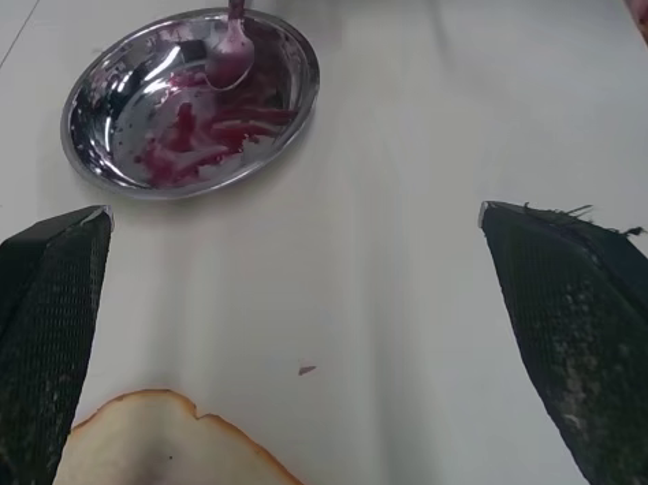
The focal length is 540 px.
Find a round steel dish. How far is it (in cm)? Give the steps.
Position in the image: (149, 131)
Edges: (64, 151), (315, 57)
Size in pixels = √((315 − 64)² + (151 − 57)²) = 268 px
Actual size ≈ 13.5 cm
Depth = focal length × actual size / size in pixels = 540 × 13.5 / 268 = 27.2 cm
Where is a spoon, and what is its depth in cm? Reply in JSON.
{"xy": [231, 59], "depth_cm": 30.8}
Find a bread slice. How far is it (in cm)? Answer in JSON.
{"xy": [146, 448], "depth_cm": 18.7}
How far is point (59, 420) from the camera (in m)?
0.075
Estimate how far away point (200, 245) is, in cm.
25.0
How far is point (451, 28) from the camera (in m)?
0.309
